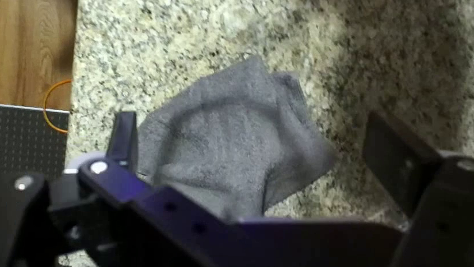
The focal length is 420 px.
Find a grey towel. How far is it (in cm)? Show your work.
Position in the image: (232, 140)
Opposite edges: (190, 85), (271, 206)
Size in the image = sqrt((271 - 190)**2 + (206 - 85)**2) = 146 px
Physical size ~ 20.1 cm
Distance = focal length * physical size / size in the image = 420 * 20.1 / 146 = 57.8 cm
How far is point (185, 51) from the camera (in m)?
0.609
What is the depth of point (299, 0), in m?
0.602
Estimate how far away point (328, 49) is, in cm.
61.7
